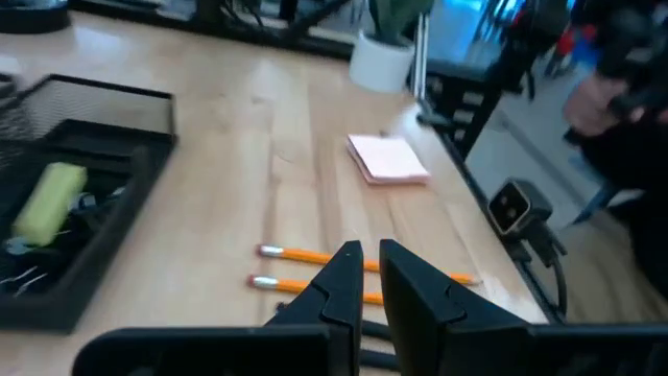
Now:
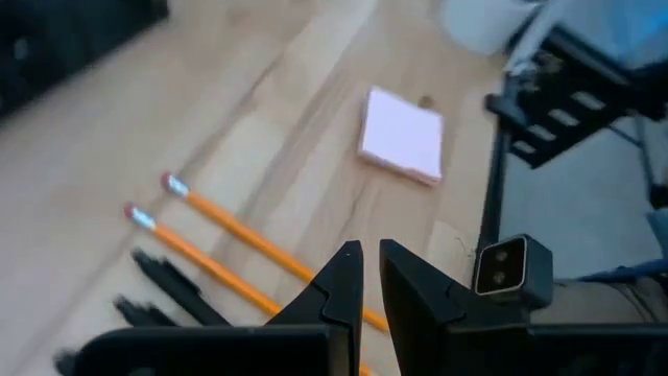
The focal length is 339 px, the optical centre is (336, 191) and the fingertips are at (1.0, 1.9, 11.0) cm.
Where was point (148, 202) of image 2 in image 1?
[256, 269]
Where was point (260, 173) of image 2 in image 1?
[316, 220]
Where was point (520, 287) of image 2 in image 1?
[529, 207]
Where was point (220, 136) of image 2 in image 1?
[272, 208]
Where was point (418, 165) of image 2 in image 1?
[411, 171]
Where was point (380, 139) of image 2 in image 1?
[380, 164]
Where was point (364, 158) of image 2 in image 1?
[374, 182]
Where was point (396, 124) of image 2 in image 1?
[381, 151]
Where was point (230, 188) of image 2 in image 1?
[304, 237]
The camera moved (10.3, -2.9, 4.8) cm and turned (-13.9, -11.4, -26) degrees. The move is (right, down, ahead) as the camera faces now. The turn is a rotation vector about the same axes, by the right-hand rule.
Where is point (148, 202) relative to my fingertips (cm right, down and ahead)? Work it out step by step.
Same point in image 1: (256, 269)
Lens distortion: small
Corrected for the turn = (256, 269) rotated by (13.9, 11.4, 26) degrees = (317, 161)
Parallax in x = 317 − 148 = 169 px
Pixels from centre = 317 − 336 = -19 px
Depth = (focal length × move right − pixels from centre × move ahead) ÷ parallax = (339 × 10.3 − (-19) × 4.8) ÷ 169 = (3491.7 − (-91.2)) ÷ 169 = 3582.9 ÷ 169 = 21.2 cm
Right of the camera ≈ -11.9 cm
Down from the camera ≈ 0.6 cm
From the fingertips = (right, down, depth) − fingertips = (-11.9, 0.6, 21.2) − (1.0, 1.9, 11.0) = (-12.9, -1.3, 10.2) cm
Between the fingers? no
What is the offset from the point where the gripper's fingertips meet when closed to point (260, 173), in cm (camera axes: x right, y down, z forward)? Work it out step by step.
Same point in image 1: (316, 220)
Lens distortion: small
Corrected for the turn = (316, 220) rotated by (13.9, 11.4, 26) degrees = (390, 143)
Parallax in x = 390 − 260 = 130 px
Pixels from centre = 390 − 336 = 54 px
Depth = (focal length × move right − pixels from centre × move ahead) ÷ parallax = (339 × 10.3 − 54 × 4.8) ÷ 130 = (3491.7 − 259.2) ÷ 130 = 3232.5 ÷ 130 = 24.9 cm
Right of the camera = (x − centre x) × depth ÷ focal length = (260 − 336) × 24.9 ÷ 339 = -5.6 cm
Down from the camera = (y − centre y) × depth ÷ focal length = (173 − 191) × 24.9 ÷ 339 = -1.3 cm
From the fingertips = (right, down, depth) − fingertips = (-5.6, -1.3, 24.9) − (1.0, 1.9, 11.0) = (-6.6, -3.2, 13.9) cm
Between the fingers? no
